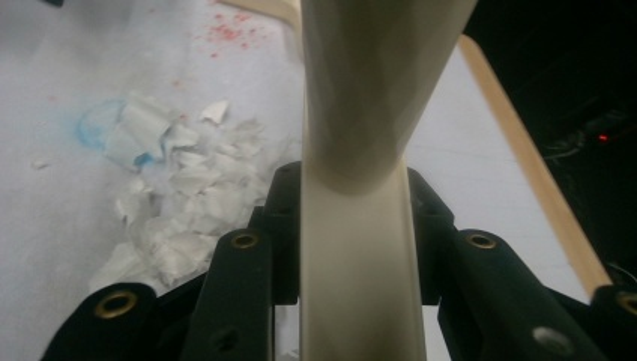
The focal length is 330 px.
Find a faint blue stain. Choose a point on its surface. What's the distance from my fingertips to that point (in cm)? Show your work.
Where the fingertips would meet: at (343, 199), depth ≈ 11.2 cm
Faint blue stain: at (98, 121), depth ≈ 19.2 cm
Ahead = object depth − fingertip depth = 19.2 − 11.2 = 8.0 cm
Right of the fingertips ≈ -13.9 cm
Down from the fingertips ≈ -4.2 cm
Straight-line distance = √(ahead² + right² + down²) = √(8.0² + (-13.9)² + (-4.2)²) = 16.6 cm
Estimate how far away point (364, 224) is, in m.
0.08
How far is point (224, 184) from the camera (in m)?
0.20
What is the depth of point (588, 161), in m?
1.55
